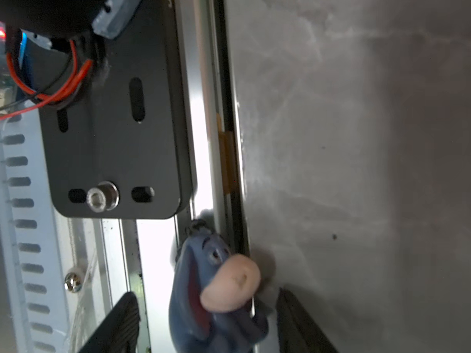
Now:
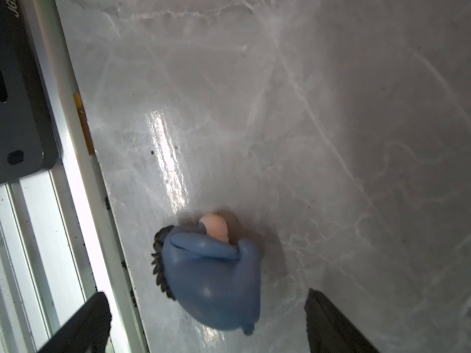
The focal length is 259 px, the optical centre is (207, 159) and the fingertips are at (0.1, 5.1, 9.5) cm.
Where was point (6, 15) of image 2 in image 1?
[159, 4]
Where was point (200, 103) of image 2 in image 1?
[441, 188]
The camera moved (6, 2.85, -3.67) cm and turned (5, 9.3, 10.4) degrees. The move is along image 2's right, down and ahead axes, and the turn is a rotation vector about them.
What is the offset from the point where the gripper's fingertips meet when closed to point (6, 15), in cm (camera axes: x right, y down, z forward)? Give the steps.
Same point in image 1: (159, 4)
Lens distortion: small
Corrected for the turn = (159, 4) rotated by (-5, -9.3, -10.4) degrees = (91, 41)
Shift in x = 91 - 6 = 85 px
Pixels from centre = 91 - 207 = -116 px
Depth = (focal length · move right - pixels from centre · move ahead) / shift = (259 · 6 - (-116) · (-3.67)) / 85 = (1554 - 425.72) / 85 = 1128.28 / 85 = 13.3 cm
Right of the camera ≈ -10.3 cm
Down from the camera ≈ -6.9 cm
Offset = (right, down, depth) - fingertips = (-10.3, -6.9, 13.3) - (0.1, 5.1, 9.5) = (-10.4, -12.0, 3.8) cm
Between the fingers? no
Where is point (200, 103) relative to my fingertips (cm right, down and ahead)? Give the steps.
Same point in image 1: (441, 188)
Lens distortion: small
Corrected for the turn = (441, 188) rotated by (-5, -9.3, -10.4) degrees = (378, 172)
Shift in x = 378 - 200 = 178 px
Pixels from centre = 378 - 207 = 171 px
Depth = (focal length · move right - pixels from centre · move ahead) / shift = (259 · 6 - 171 · (-3.67)) / 178 = (1554 - (-627.57)) / 178 = 2181.57 / 178 = 12.3 cm
Right of the camera ≈ -0.4 cm
Down from the camera ≈ -2.4 cm
Offset = (right, down, depth) - fingertips = (-0.4, -2.4, 12.3) - (0.1, 5.1, 9.5) = (-0.5, -7.5, 2.8) cm
Between the fingers? no
